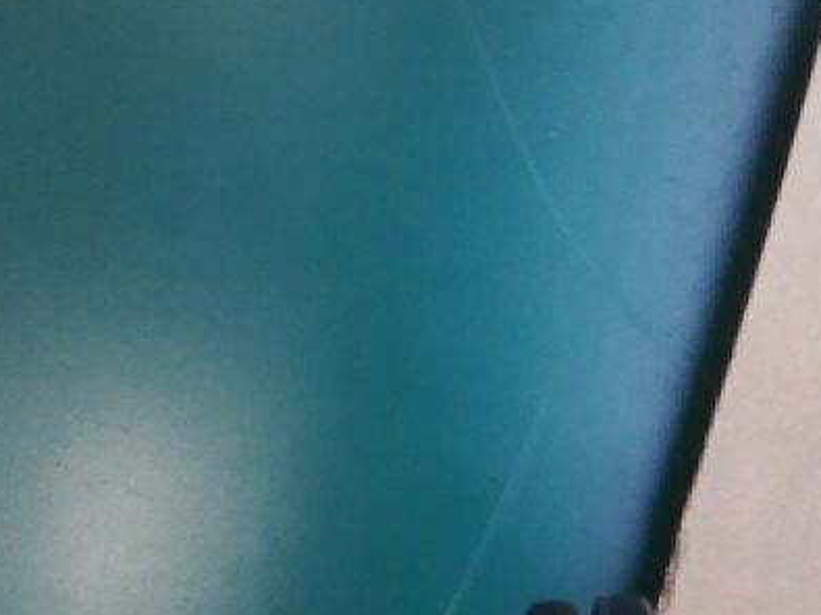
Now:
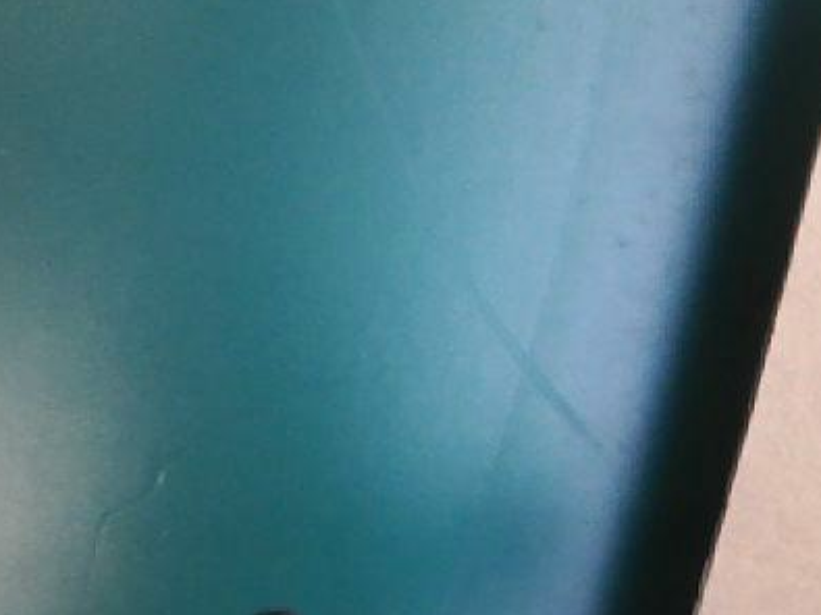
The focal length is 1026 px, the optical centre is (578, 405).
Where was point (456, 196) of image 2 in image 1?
[542, 140]
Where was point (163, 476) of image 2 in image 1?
[323, 336]
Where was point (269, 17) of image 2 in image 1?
[411, 12]
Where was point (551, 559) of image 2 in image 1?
[610, 420]
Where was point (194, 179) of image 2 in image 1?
[354, 125]
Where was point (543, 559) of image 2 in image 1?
[604, 420]
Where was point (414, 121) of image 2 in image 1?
[512, 85]
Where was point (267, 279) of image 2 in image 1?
[402, 197]
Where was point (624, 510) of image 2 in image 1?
[670, 385]
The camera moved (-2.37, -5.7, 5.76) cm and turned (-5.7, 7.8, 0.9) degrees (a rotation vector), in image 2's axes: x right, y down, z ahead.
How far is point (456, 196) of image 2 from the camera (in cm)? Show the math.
Same point in image 1: (542, 140)
Lens distortion: small
Without the rotation = (542, 140) rotated by (5.7, -7.8, -0.9) degrees = (392, 25)
Shift in y = 25 - 196 = -171 px
Pixels from centre = 25 - 405 = -380 px
Depth = (focal length · move down - pixels from centre · move ahead) / shift = (1026 · (-5.7) - (-380) · 5.76) / (-171) = (-5848.2 - (-2188.8)) / (-171) = -3659.4 / (-171) = 21.4 cm
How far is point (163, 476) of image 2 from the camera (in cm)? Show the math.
Same point in image 1: (323, 336)
Lens distortion: small
Without the rotation = (323, 336) rotated by (5.7, -7.8, -0.9) degrees = (162, 232)
Shift in y = 232 - 476 = -244 px
Pixels from centre = 232 - 405 = -173 px
Depth = (focal length · move down - pixels from centre · move ahead) / shift = (1026 · (-5.7) - (-173) · 5.76) / (-244) = (-5848.2 - (-996.48)) / (-244) = -4851.72 / (-244) = 19.9 cm
